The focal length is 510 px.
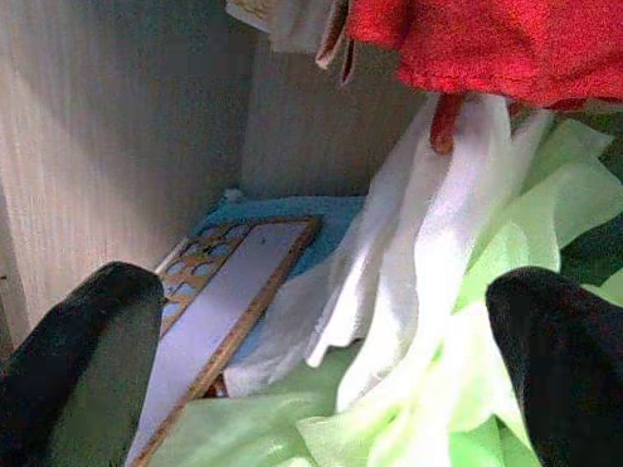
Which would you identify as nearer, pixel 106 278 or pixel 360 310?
pixel 106 278

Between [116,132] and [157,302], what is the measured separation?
1.449 ft

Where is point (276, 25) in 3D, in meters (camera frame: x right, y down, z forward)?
(-0.026, -0.153, 0.379)

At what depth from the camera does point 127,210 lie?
0.557 metres

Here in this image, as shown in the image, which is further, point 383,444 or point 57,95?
point 57,95

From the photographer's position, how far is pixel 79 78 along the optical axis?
43.8 cm

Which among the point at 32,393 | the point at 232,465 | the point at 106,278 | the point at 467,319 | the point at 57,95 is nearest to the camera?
the point at 32,393

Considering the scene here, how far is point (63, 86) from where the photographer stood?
16.89 inches

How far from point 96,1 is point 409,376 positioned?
0.398 meters

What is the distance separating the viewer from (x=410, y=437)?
22.6cm

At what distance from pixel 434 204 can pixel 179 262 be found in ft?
1.562

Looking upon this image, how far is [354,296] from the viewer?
24.0 cm

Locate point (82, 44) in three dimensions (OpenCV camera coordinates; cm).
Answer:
(-19.5, -16.0, 42.8)

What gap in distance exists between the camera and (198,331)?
509mm

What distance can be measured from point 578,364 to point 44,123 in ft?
1.499

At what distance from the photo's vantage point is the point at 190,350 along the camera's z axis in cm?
49.0

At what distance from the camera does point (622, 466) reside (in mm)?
65

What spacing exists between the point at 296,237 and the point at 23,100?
30.3 cm

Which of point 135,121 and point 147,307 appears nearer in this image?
point 147,307

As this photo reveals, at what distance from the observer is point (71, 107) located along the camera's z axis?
443 mm

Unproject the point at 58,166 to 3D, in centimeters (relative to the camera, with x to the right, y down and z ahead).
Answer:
(-23.0, -6.1, 45.6)

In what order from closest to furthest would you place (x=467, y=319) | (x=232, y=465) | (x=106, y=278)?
(x=106, y=278) → (x=467, y=319) → (x=232, y=465)

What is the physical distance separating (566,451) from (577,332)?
0.019 meters
